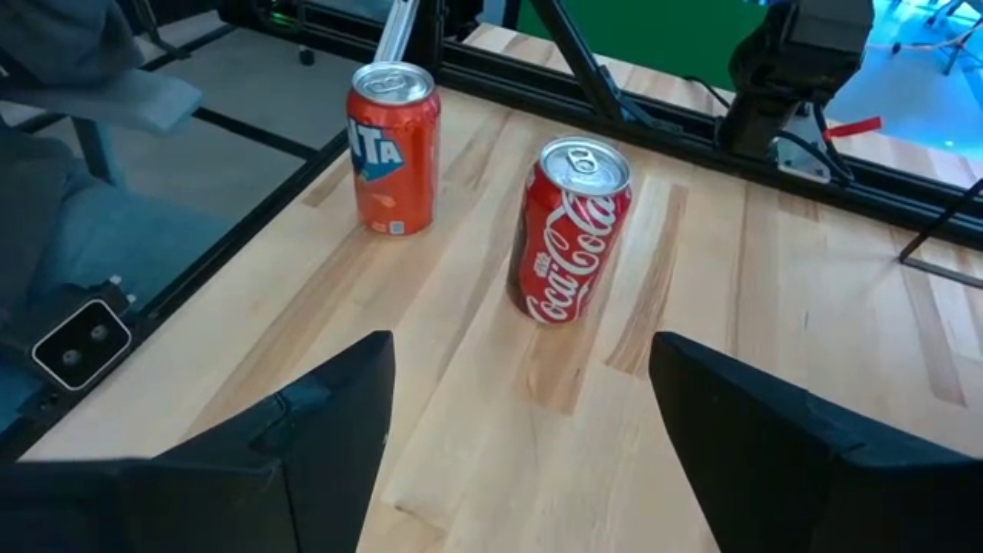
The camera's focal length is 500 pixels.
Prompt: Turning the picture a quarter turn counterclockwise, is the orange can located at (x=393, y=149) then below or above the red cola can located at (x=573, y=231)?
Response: below

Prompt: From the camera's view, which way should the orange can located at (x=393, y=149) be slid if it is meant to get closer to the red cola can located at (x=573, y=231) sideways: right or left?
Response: right

